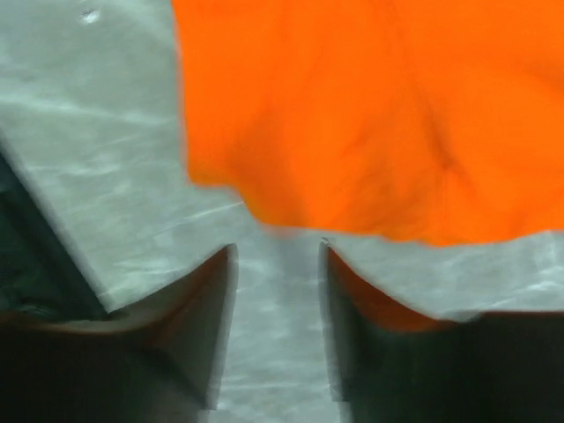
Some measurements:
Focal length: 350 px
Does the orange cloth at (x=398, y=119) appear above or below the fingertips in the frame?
above
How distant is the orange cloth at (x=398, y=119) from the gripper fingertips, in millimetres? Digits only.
104
